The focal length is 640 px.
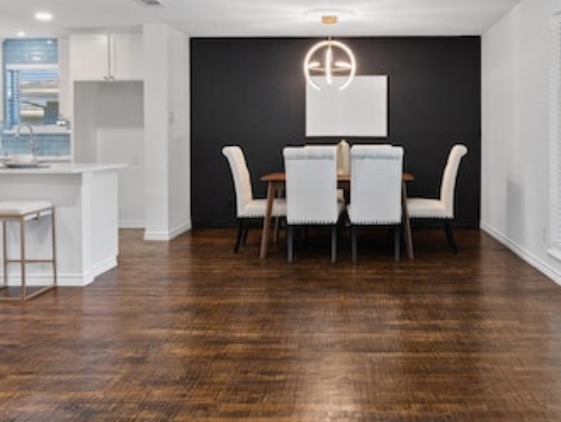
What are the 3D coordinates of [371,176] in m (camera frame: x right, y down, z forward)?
(0.79, -0.31, 5.46)

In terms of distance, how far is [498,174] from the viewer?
652 cm

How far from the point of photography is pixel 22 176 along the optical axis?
4.95m

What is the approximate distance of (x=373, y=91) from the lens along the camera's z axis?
751 centimetres

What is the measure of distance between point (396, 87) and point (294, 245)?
237cm

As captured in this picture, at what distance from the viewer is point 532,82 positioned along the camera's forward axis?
16.7 feet

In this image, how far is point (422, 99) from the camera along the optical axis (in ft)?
24.5

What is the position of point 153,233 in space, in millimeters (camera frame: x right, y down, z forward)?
(-1335, 225, 7062)

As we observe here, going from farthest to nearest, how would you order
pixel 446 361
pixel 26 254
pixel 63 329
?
1. pixel 26 254
2. pixel 63 329
3. pixel 446 361

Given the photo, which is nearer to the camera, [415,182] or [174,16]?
[174,16]

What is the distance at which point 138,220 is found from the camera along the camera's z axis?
800 centimetres

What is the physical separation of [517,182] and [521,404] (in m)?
3.53

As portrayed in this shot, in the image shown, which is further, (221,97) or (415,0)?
(221,97)

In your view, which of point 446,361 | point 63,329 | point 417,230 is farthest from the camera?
point 417,230

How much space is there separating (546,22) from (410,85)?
2.86m

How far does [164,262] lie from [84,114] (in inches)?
110

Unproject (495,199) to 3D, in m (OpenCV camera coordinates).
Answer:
(2.34, -0.12, 6.73)

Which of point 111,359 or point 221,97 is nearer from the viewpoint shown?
point 111,359

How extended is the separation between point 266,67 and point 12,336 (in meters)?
4.71

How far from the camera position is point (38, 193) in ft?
16.4

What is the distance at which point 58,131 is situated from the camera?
786 centimetres

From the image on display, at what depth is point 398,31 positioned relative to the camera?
703cm

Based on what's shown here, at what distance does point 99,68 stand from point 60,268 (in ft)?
10.2
